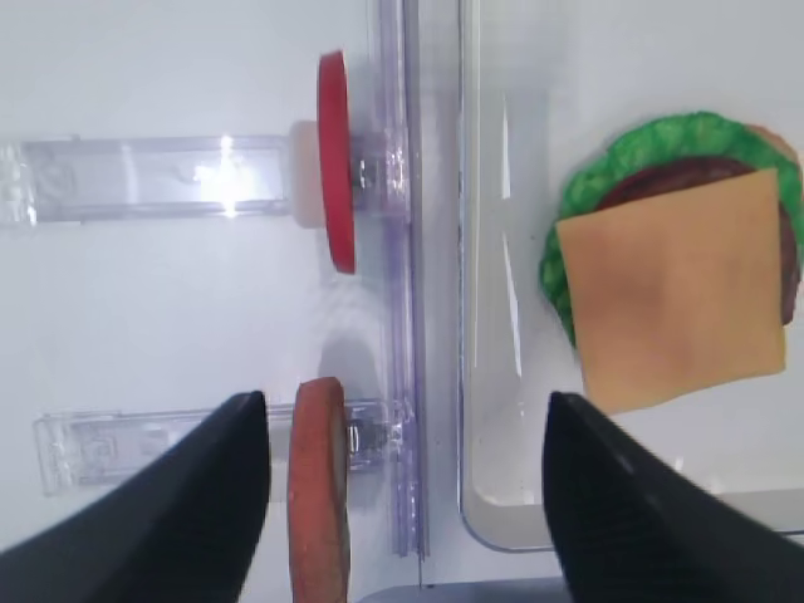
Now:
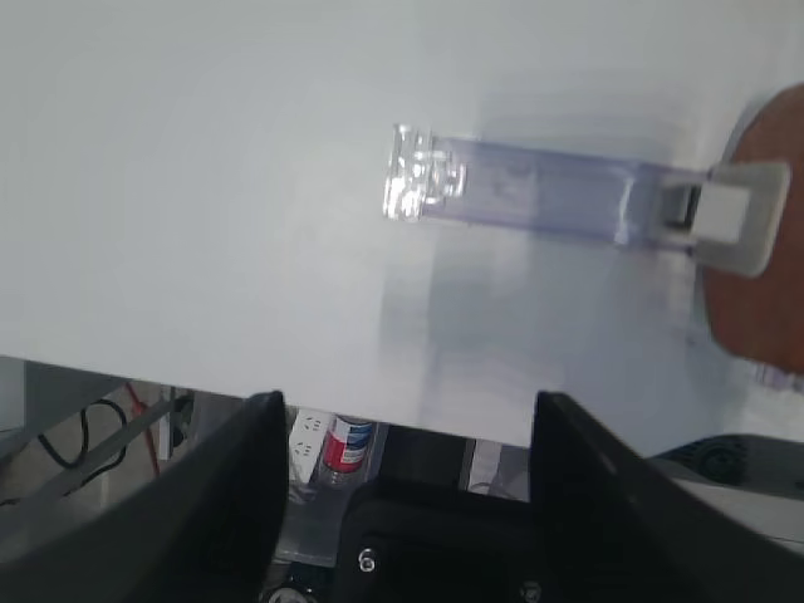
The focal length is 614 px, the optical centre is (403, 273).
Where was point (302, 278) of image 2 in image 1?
out of view
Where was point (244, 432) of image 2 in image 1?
on the gripper
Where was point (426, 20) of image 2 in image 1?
[37, 329]
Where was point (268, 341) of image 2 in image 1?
out of view
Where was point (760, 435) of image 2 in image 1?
[404, 584]
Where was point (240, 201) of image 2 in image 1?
out of view
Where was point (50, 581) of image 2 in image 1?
on the gripper
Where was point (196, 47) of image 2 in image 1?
out of view
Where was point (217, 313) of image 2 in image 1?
out of view
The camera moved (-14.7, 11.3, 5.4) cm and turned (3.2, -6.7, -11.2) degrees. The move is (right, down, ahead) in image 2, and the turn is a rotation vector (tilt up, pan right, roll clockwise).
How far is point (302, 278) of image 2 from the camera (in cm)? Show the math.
Match in image 1: out of view, so can't triangulate
Depth ≈ 26.9 cm
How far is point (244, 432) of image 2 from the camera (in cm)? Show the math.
Match in image 1: it moves with the camera, so can't triangulate
Depth ≈ 9.7 cm
